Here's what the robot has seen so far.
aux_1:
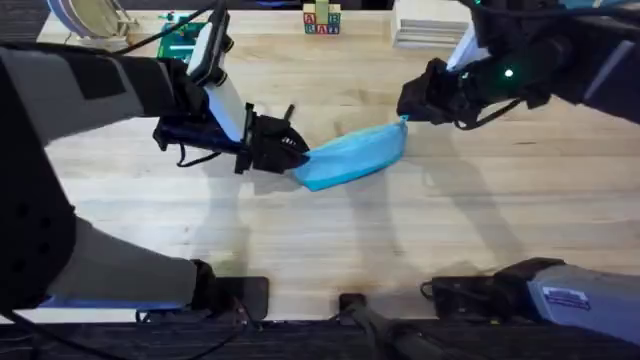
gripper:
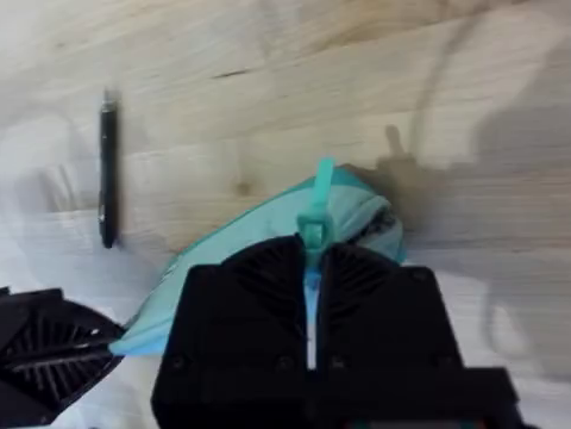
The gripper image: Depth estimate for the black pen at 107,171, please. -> That's 39.2 cm.
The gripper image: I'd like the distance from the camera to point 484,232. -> Somewhere near 26.6 cm.
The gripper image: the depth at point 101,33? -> Close to 36.1 cm.
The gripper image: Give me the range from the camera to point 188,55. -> Point 188,55 sits about 32.9 cm away.
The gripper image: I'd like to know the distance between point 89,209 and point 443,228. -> Best guess: 32.7 cm.
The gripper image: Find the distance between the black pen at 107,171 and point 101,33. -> About 11.4 cm, straight-line.
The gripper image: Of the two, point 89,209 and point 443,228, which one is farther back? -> I think point 89,209.
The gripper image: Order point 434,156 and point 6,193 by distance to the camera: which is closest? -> Should be point 434,156.
